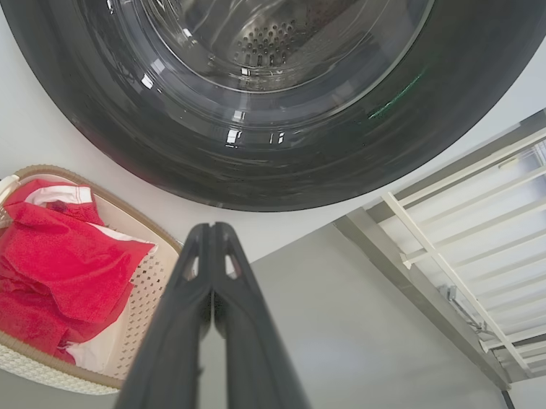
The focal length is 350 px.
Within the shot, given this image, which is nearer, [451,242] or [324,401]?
[324,401]

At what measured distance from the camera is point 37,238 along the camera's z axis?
39.2cm

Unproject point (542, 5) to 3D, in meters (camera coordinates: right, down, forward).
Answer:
(0.236, -0.175, 0.333)

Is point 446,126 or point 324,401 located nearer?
point 446,126

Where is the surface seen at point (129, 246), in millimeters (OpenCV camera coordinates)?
(-188, 56, 438)

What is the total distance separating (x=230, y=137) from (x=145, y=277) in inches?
11.49

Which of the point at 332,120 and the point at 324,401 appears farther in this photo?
the point at 324,401

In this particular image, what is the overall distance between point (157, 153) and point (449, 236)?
179.2cm

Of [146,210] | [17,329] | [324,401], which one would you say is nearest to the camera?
[17,329]

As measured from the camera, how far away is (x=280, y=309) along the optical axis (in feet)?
3.662

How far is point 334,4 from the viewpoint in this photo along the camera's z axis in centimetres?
40.2

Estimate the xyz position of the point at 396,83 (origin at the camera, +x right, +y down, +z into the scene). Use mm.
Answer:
(138, -138, 421)

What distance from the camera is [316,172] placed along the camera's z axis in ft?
1.526

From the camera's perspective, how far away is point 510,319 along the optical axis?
87.18 inches

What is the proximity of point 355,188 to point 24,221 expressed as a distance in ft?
1.378

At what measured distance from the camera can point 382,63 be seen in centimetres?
41.9

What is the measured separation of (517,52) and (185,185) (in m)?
0.380

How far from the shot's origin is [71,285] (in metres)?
0.385

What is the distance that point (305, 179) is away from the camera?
467mm

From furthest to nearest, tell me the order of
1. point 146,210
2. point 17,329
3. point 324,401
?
1. point 324,401
2. point 146,210
3. point 17,329

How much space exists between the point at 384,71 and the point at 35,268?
0.473 metres

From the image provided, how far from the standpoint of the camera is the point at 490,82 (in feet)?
1.254

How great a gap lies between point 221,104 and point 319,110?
0.124m
